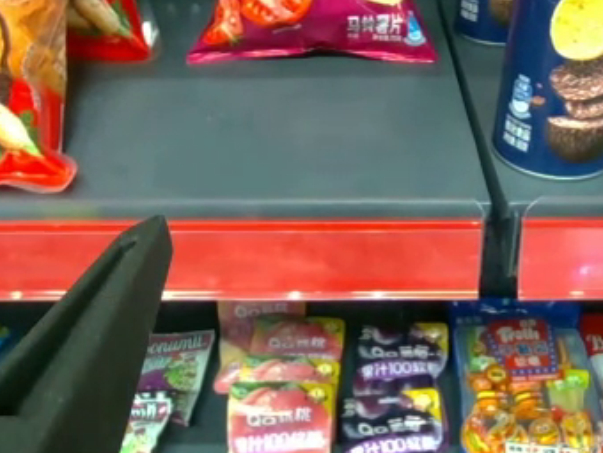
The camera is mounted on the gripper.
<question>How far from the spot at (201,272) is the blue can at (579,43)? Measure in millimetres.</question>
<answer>about 201 millimetres</answer>
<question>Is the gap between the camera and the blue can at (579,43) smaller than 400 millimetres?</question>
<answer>yep</answer>
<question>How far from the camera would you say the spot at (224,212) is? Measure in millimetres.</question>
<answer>about 283 millimetres</answer>
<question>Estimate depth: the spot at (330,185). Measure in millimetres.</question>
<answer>about 292 millimetres</answer>
